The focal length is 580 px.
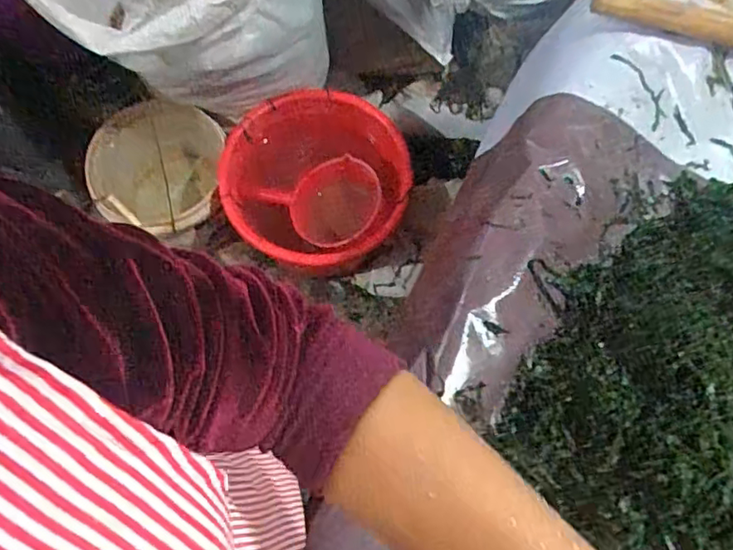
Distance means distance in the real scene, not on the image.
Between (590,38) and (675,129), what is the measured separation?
0.471 feet

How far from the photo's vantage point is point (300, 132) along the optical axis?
112.1cm

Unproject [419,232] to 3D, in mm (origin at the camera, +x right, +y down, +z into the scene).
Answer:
(105, -87, 1170)

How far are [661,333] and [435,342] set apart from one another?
0.206 meters

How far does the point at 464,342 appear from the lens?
586mm

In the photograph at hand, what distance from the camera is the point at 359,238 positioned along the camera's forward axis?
102.8cm

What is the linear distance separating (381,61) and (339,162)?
0.285 meters

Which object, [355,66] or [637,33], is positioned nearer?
[637,33]

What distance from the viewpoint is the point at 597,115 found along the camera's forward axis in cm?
65.2

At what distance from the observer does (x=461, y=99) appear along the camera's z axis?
116.2 cm

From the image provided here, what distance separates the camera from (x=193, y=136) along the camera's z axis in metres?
1.188

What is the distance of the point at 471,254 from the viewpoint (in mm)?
609

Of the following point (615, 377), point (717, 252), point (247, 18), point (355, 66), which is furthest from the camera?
point (355, 66)

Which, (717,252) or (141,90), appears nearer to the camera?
(717,252)

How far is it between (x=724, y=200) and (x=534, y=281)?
9.65 inches

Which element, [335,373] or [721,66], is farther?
[721,66]

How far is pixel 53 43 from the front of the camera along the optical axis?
1.101m

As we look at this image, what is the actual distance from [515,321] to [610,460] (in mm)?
146

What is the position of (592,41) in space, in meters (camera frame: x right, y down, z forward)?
(0.265, -0.275, 0.687)

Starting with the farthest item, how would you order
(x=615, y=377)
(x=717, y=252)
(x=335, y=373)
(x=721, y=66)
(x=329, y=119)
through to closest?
(x=329, y=119) > (x=721, y=66) > (x=717, y=252) > (x=615, y=377) > (x=335, y=373)

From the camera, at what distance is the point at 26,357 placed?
157mm

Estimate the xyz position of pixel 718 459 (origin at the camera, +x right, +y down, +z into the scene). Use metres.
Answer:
(0.277, 0.144, 0.485)

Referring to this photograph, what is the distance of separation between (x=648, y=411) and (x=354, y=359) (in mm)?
347
